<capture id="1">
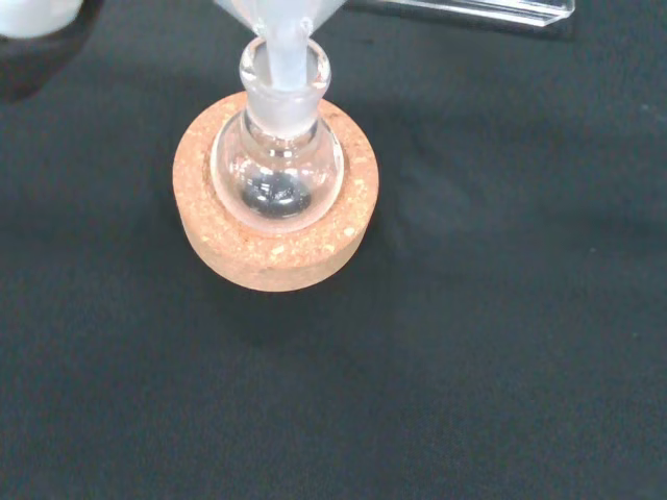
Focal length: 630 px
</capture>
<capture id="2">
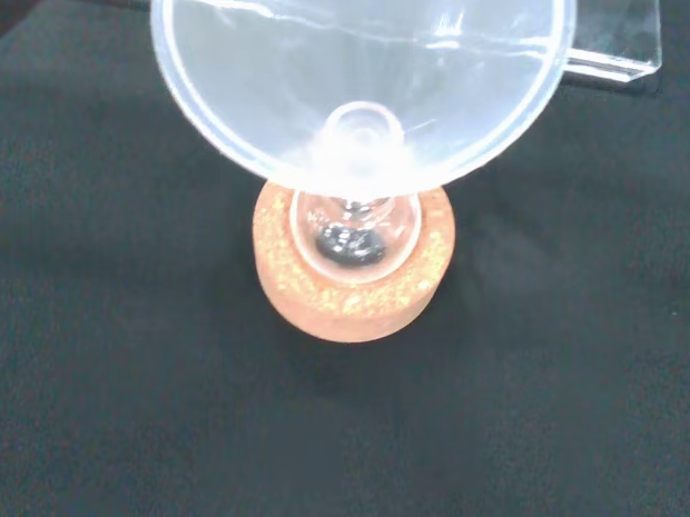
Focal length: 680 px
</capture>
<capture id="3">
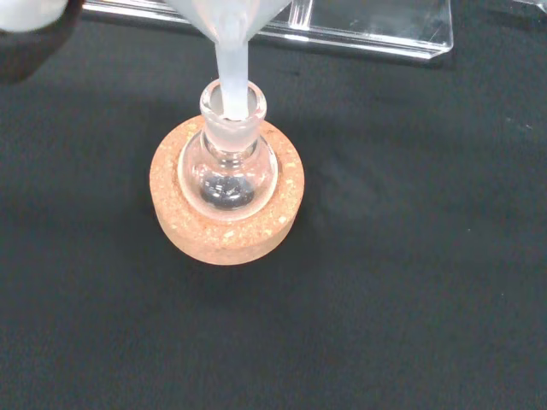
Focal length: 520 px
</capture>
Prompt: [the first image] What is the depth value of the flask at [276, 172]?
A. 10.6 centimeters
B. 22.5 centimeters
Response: B

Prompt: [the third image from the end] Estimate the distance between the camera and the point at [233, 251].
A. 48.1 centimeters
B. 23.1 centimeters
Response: B

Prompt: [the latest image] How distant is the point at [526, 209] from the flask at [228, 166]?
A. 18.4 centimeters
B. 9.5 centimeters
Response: A

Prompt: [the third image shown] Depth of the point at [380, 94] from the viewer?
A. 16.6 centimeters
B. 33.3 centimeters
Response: B

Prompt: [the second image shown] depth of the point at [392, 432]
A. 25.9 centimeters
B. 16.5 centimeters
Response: A

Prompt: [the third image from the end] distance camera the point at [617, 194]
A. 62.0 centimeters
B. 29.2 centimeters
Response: B

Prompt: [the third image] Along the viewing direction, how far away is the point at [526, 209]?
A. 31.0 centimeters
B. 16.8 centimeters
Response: A

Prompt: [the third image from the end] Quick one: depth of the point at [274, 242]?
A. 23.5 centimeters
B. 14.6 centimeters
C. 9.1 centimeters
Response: A

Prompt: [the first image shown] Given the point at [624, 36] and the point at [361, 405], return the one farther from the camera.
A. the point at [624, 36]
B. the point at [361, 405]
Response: A

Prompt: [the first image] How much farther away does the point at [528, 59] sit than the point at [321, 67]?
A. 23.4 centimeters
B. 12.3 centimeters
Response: B

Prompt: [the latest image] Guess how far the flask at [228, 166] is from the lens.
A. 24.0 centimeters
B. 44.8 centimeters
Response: A

